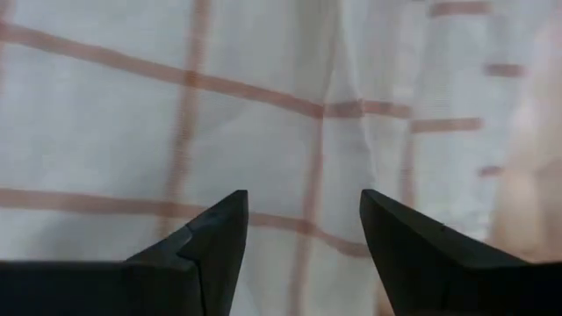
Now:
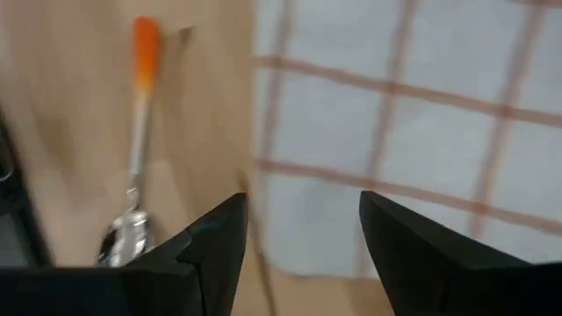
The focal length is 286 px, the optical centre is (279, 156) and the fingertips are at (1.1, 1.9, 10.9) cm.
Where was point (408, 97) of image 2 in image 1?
[216, 93]
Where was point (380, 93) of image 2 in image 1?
[177, 86]
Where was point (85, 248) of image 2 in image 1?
out of view
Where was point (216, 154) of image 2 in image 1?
out of view
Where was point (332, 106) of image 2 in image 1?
[99, 101]
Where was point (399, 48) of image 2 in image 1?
[198, 27]
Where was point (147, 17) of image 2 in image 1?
out of view
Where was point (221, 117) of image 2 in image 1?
out of view
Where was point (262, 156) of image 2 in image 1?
out of view
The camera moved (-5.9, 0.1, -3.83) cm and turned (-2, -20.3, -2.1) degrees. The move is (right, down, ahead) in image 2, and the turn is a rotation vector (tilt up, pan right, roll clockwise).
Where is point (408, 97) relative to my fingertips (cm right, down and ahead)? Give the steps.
In image 1: (216, 93)
Lens distortion: small
Without the rotation = (216, 93) rotated by (2, 20.3, 2.1) degrees = (321, 83)
Disparity in x = 321 - 408 = -87 px
Pixels from centre = 321 - 279 = 42 px
Depth = (focal length * move right - pixels from centre * move ahead) / disparity = (286 * (-5.9) - 42 * (-3.83)) / (-87) = (-1687.4 - (-160.86)) / (-87) = -1526.54 / (-87) = 17.5 cm
Right of the camera = (x - centre x) * depth / focal length = (408 - 279) * 17.5 / 286 = 7.9 cm
Down from the camera = (y - centre y) * depth / focal length = (97 - 156) * 17.5 / 286 = -3.6 cm
Offset = (right, down, depth) - fingertips = (7.9, -3.6, 17.5) - (1.1, 1.9, 10.9) = (6.8, -5.5, 6.6) cm
Would the fingertips close on that exact spot? no
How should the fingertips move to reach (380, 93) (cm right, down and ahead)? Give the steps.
In image 1: (177, 86)
Lens distortion: small
Without the rotation = (177, 86) rotated by (2, 20.3, 2.1) degrees = (285, 78)
Disparity in x = 285 - 380 = -95 px
Pixels from centre = 285 - 279 = 6 px
Depth = (focal length * move right - pixels from centre * move ahead) / disparity = (286 * (-5.9) - 6 * (-3.83)) / (-95) = (-1687.4 - (-22.98)) / (-95) = -1664.42 / (-95) = 17.5 cm
Right of the camera = (x - centre x) * depth / focal length = (380 - 279) * 17.5 / 286 = 6.2 cm
Down from the camera = (y - centre y) * depth / focal length = (93 - 156) * 17.5 / 286 = -3.9 cm
Offset = (right, down, depth) - fingertips = (6.2, -3.9, 17.5) - (1.1, 1.9, 10.9) = (5.1, -5.8, 6.6) cm
Would the fingertips close on that exact spot? no
